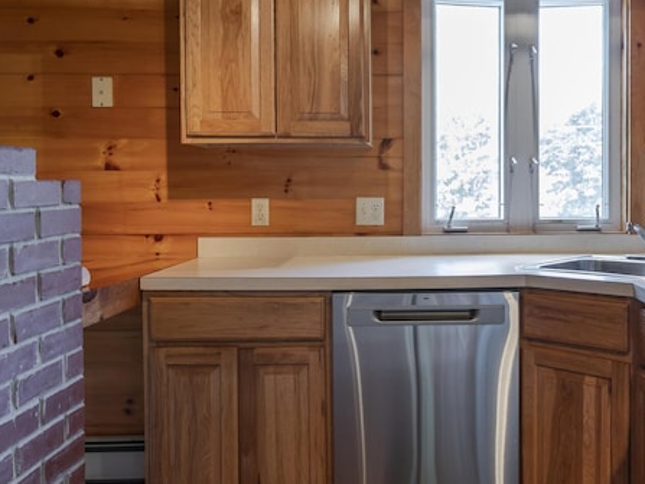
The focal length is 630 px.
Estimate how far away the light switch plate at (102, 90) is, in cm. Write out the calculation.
Edge pixels: (102, 76), (102, 108)
Physical size: about 13.5 cm
Size in the image = 108 - 76 = 32 px
Distance from the camera = focal length * physical size / size in the image = 630 * 13.5 / 32 = 265.8 cm
